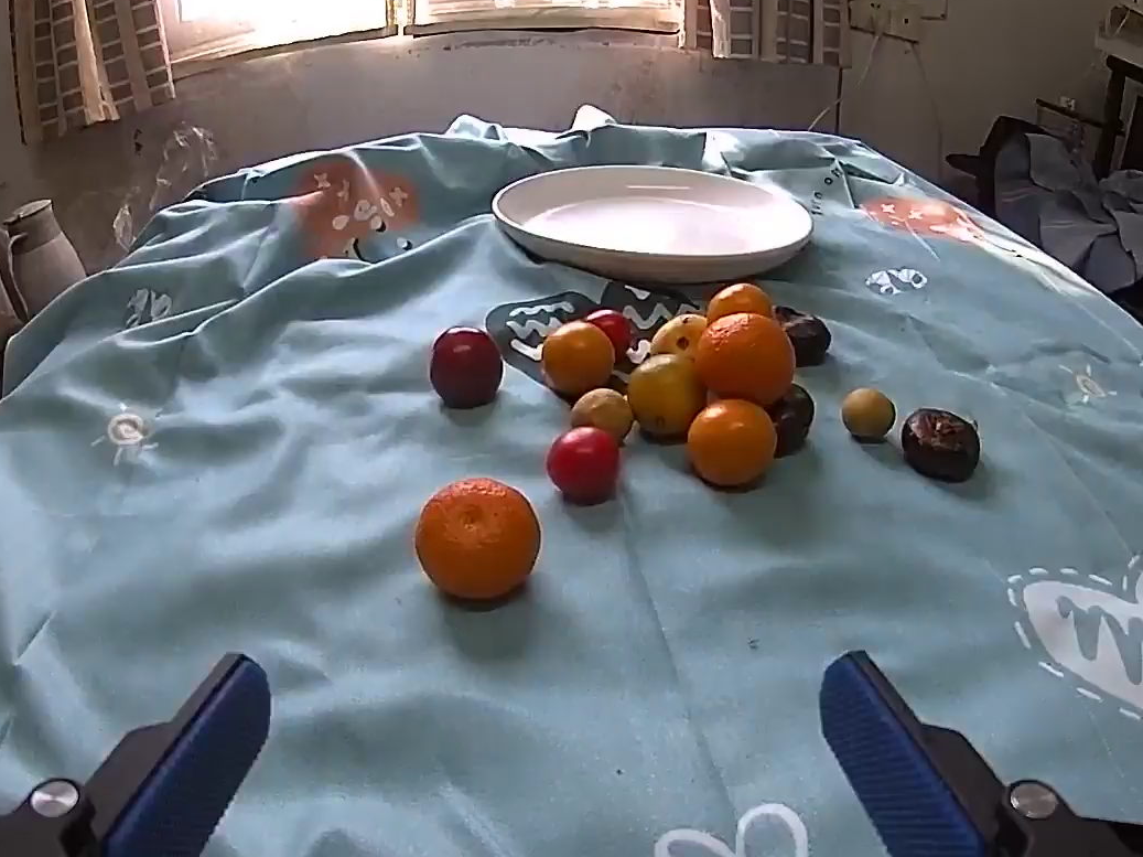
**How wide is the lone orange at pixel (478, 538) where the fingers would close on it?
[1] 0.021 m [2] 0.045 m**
[2] 0.045 m

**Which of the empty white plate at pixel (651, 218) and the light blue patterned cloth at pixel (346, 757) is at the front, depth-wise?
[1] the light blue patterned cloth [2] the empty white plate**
[1] the light blue patterned cloth

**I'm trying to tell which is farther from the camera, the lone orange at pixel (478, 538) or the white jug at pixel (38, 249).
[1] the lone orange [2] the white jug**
[2] the white jug

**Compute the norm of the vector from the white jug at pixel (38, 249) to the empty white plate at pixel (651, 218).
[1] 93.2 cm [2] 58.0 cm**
[1] 93.2 cm

